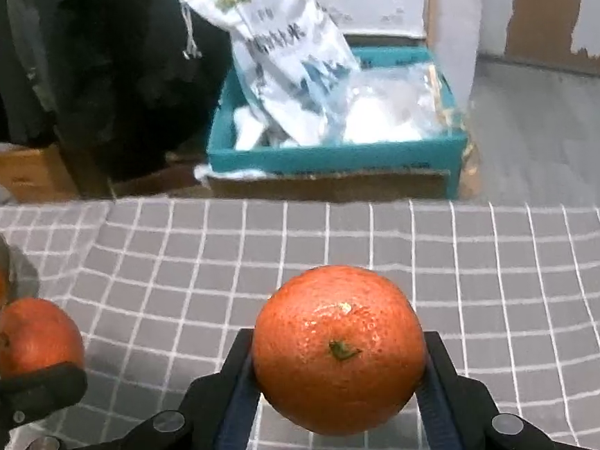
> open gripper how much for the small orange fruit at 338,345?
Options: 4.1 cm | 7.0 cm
4.1 cm
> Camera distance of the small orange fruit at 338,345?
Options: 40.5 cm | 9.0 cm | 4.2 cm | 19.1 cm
9.0 cm
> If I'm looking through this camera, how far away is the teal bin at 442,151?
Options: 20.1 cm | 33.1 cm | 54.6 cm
54.6 cm
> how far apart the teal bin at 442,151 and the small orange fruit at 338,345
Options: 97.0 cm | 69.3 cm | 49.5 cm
49.5 cm
